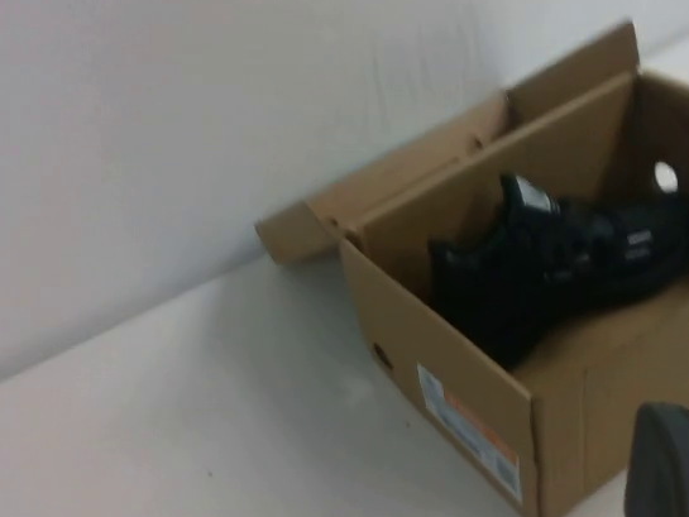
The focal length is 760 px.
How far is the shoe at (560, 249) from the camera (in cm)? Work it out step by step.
Real size ≈ 12.5 cm
Endpoints: (523, 178), (591, 309)
Apparent size = √((591 - 523)² + (309 - 178)²) = 148 px
Distance from the camera = focal length · real size / apparent size = 760 · 12.5 / 148 = 64.2 cm
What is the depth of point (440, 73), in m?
0.808
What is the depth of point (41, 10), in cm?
56.3
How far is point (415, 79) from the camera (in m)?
0.794
